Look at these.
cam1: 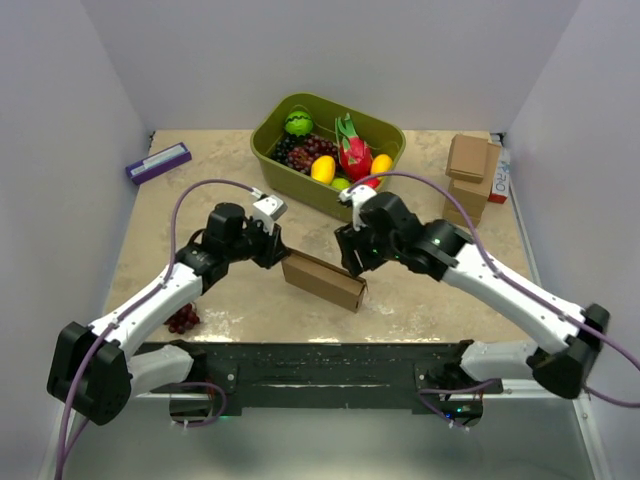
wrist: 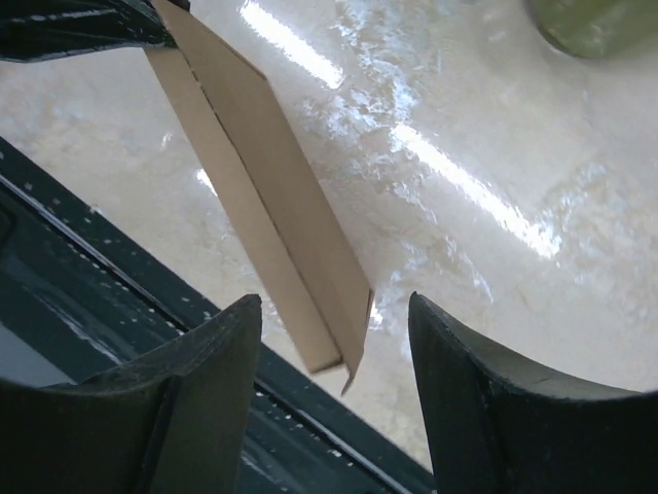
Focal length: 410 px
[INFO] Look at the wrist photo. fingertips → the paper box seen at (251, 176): 3.3 in.
